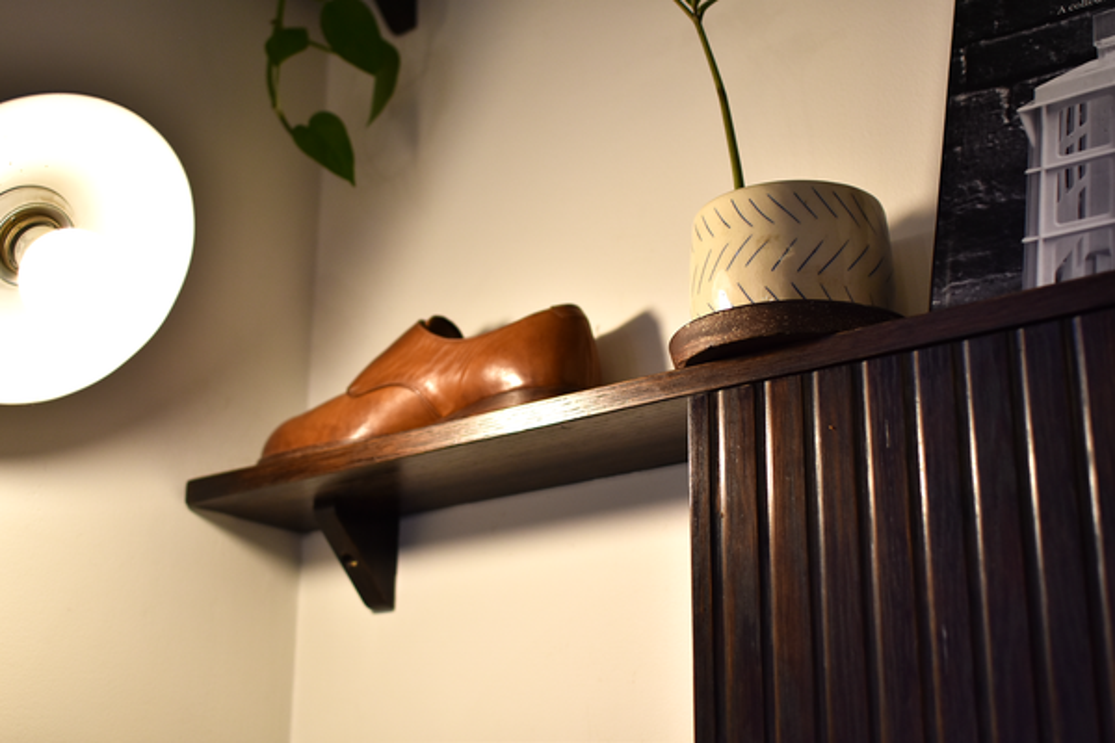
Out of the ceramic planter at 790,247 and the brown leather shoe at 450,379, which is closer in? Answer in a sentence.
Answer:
Out of the ceramic planter at 790,247 and the brown leather shoe at 450,379, closest to the camera is the ceramic planter.
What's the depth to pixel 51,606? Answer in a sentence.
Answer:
The z-distance from the camera to pixel 51,606 is 4ft.
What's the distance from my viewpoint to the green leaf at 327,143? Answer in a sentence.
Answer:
The distance from the camera to the green leaf at 327,143 is 4ft.
